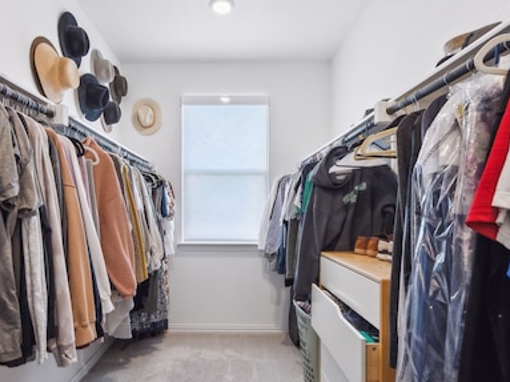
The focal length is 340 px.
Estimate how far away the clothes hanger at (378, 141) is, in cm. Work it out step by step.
Opposite edges: (354, 152), (396, 152)
Real size ~ 17.1 cm
Size in pixels = 396 - 354 = 42 px
Distance from the camera = focal length * real size / size in pixels = 340 * 17.1 / 42 = 138.4 cm
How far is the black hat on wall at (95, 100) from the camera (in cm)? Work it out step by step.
Opposite edges: (92, 74), (92, 121)
Real size ~ 31.4 cm
Size in pixels = 121 - 74 = 47 px
Distance from the camera = focal length * real size / size in pixels = 340 * 31.4 / 47 = 227.1 cm
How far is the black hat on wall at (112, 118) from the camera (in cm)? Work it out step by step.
Opposite edges: (118, 104), (103, 129)
Real size ~ 23.7 cm
Size in pixels = sqrt((118 - 103)**2 + (129 - 104)**2) = 29 px
Distance from the camera = focal length * real size / size in pixels = 340 * 23.7 / 29 = 277.9 cm
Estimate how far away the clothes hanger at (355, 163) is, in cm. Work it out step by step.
Opposite edges: (333, 164), (395, 159)
Real size ~ 34.9 cm
Size in pixels = sqrt((395 - 333)**2 + (164 - 159)**2) = 62 px
Distance from the camera = focal length * real size / size in pixels = 340 * 34.9 / 62 = 191.4 cm
